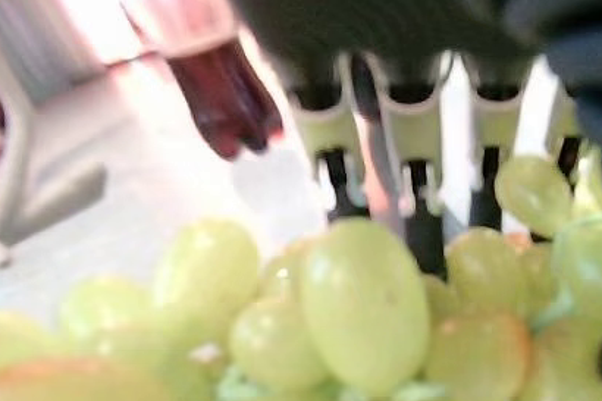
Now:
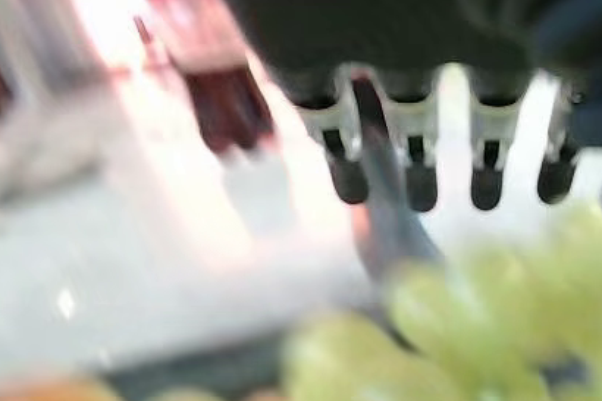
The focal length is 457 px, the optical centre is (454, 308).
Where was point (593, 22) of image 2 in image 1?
on the gripper
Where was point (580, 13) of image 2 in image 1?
on the gripper
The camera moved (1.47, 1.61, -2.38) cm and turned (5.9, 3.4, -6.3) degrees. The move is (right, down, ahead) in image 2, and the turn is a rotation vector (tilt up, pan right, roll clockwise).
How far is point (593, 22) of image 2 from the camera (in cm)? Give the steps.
In image 1: it moves with the camera, so can't triangulate
Depth by eye: about 4.9 cm
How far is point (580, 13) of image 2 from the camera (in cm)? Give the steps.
In image 1: it moves with the camera, so can't triangulate
Depth by eye: about 4.9 cm
